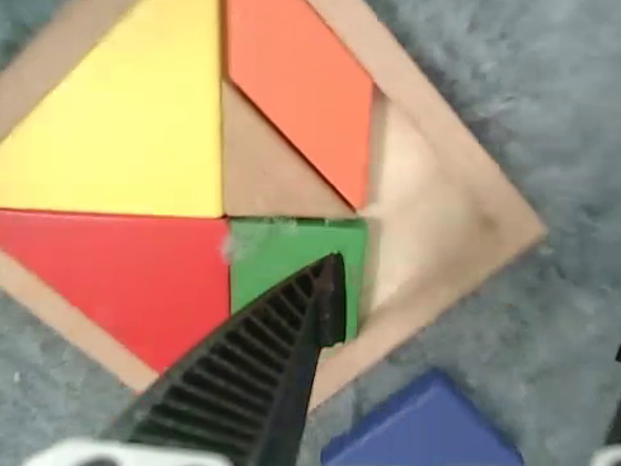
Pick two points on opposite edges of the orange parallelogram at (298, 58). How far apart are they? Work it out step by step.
Actual size ≈ 2.9 cm
Edge pixels: (249, 101), (331, 30)
Size in pixels = √((331 - 249)² + (101 - 30)²) = 108 px
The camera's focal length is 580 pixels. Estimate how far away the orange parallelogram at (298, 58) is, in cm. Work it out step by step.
Distance = focal length × actual size / size in pixels = 580 × 2.9 / 108 = 15.6 cm
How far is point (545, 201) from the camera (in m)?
0.18
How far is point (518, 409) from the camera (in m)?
0.20
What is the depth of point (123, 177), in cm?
15.8
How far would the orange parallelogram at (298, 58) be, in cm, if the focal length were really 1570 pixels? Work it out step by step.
Distance = focal length × actual size / size in pixels = 1570 × 2.9 / 108 = 42.2 cm
